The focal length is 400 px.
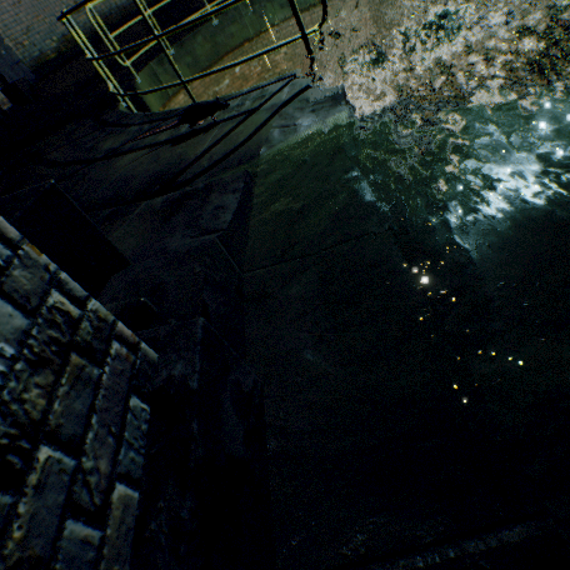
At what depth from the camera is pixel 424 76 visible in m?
10.2

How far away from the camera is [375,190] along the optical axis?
89.1 inches

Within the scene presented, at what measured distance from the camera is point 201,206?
2281 millimetres

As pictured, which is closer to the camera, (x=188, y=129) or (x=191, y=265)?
(x=191, y=265)

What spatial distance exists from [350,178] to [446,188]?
1.72 feet

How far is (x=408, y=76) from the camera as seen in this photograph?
10.4 meters

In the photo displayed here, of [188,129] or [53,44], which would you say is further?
[53,44]

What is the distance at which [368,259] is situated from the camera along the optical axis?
1.72m

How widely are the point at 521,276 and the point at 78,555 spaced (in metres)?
1.55

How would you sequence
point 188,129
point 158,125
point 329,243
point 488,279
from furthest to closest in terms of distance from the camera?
point 158,125 > point 188,129 > point 329,243 > point 488,279

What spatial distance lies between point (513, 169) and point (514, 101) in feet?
2.29

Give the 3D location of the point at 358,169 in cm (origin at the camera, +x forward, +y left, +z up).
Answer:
(226, -43, 67)

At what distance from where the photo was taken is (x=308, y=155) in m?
2.59

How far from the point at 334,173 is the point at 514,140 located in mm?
986

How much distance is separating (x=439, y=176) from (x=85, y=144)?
4740 mm

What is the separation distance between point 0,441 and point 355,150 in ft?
7.36

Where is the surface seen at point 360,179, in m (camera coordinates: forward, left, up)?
(2.17, -0.43, 0.59)

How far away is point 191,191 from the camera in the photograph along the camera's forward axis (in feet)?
8.27

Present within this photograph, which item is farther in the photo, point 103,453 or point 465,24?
point 465,24

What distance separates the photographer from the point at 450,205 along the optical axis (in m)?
1.91

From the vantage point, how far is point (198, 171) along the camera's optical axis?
3018mm

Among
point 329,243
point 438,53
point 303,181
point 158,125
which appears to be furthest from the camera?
point 438,53

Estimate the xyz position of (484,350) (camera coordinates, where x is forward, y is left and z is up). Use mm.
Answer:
(1358, -698, -225)
